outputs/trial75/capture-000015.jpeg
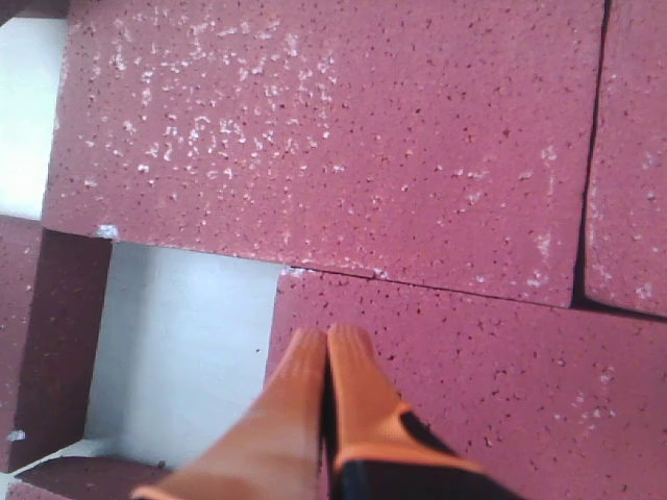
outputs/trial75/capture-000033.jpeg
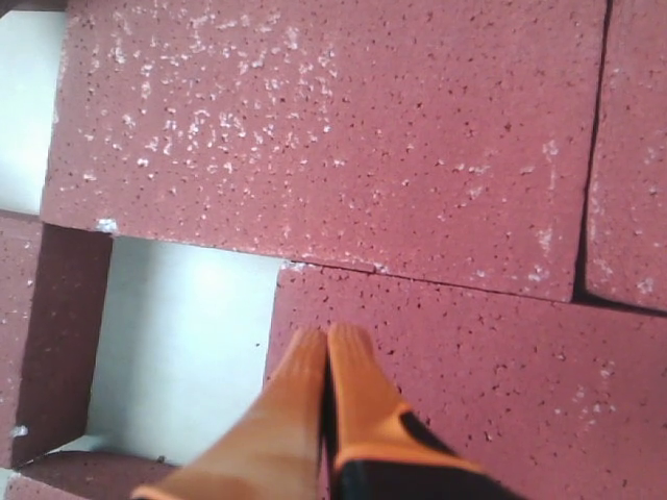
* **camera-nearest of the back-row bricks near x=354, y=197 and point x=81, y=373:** the back-row bricks near x=354, y=197
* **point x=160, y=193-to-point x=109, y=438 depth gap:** 0.053 m
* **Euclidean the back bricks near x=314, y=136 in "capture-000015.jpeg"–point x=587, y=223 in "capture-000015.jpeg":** 0.108 m
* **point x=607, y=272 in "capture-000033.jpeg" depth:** 0.178 m
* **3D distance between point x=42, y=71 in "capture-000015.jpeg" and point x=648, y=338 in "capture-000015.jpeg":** 0.289 m
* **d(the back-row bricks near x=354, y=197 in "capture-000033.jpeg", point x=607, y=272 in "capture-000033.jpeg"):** 0.093 m
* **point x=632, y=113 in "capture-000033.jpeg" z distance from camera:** 0.178 m
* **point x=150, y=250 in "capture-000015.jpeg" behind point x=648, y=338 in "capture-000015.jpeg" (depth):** 0.109 m
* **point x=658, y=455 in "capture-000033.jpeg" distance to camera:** 0.171 m
